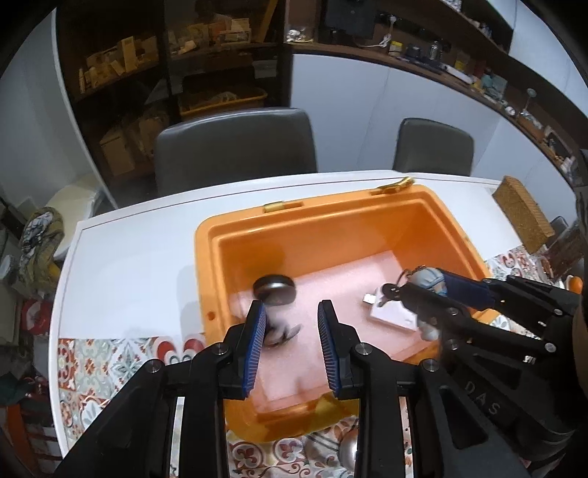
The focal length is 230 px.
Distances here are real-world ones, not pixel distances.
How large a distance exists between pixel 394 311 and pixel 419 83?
991 mm

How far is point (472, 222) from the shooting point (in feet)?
1.451

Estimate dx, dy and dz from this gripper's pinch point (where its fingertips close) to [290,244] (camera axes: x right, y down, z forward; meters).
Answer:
(-0.001, -0.041, 0.119)

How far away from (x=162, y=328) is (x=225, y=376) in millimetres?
277

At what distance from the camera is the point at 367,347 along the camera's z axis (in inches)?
3.13

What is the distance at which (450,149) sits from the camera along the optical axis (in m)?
0.517

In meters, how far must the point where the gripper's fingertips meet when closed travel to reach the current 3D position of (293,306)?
0.174

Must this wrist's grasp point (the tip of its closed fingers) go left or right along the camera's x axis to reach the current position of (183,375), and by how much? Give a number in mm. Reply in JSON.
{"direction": "left", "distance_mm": 39}

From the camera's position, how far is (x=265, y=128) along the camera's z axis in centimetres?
45.2

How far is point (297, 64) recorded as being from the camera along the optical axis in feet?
1.806

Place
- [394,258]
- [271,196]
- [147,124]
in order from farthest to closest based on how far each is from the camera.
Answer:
[147,124], [271,196], [394,258]

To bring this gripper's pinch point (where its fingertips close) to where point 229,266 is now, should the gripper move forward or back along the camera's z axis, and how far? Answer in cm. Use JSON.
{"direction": "forward", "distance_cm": 11.2}

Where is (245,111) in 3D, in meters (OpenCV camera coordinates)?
(-0.103, -0.313, 0.433)

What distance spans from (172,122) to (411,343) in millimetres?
994

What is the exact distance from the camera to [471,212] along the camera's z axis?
0.465 m

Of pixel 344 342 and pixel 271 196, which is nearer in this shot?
pixel 344 342

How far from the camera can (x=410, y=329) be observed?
267mm

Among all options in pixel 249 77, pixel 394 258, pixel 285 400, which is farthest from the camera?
pixel 249 77

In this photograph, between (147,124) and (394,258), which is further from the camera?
(147,124)

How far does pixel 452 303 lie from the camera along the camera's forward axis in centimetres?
9.9

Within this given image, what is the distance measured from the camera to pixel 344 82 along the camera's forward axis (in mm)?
638

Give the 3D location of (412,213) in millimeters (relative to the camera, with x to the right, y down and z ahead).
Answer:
(166, -50, 277)

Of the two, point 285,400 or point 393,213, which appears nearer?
point 285,400

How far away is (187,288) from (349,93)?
832mm

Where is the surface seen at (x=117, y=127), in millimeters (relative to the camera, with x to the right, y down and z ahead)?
(-787, -555, 679)

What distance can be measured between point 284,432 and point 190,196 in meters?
0.441

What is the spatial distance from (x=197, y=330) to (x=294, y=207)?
0.698ft
